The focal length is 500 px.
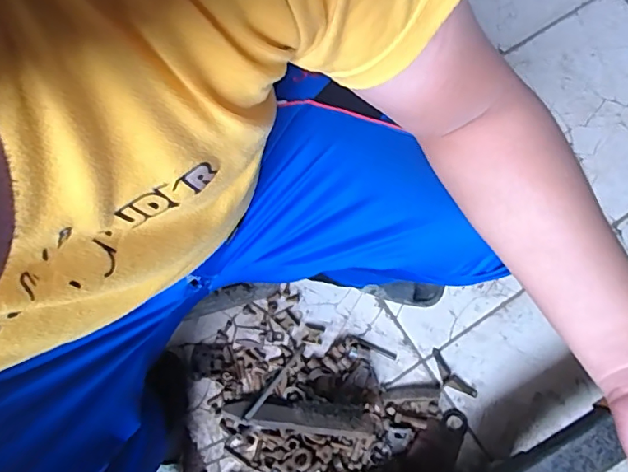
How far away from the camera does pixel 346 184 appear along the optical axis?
0.49 metres

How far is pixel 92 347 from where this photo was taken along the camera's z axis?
0.48 meters

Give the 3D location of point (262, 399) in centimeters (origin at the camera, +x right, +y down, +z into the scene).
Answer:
(-8.5, 27.0, 83.9)

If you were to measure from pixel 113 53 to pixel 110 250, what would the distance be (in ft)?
0.52

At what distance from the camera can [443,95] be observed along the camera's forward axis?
339 millimetres

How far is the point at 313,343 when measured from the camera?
88.0cm

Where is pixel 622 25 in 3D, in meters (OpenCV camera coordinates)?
(0.642, -0.437, 0.999)

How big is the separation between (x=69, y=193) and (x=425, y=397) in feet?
2.40

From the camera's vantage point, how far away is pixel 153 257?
35.4cm

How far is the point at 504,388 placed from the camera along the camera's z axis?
0.86m

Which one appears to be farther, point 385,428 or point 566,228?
point 385,428

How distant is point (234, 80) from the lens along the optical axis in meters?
0.25

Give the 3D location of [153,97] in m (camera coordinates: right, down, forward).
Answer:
(-0.070, -0.061, 0.225)

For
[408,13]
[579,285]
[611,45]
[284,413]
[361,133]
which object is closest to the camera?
[408,13]

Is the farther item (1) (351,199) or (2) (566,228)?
(1) (351,199)

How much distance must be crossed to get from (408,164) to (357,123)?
64mm

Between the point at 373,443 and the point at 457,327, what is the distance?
0.25m

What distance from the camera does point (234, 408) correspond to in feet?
2.77

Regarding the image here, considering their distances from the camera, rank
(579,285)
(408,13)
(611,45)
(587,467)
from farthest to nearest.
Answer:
1. (611,45)
2. (587,467)
3. (579,285)
4. (408,13)

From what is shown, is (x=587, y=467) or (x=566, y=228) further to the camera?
(x=587, y=467)

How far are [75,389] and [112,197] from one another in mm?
266

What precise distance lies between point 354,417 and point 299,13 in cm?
67.5

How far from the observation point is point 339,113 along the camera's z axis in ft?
1.61
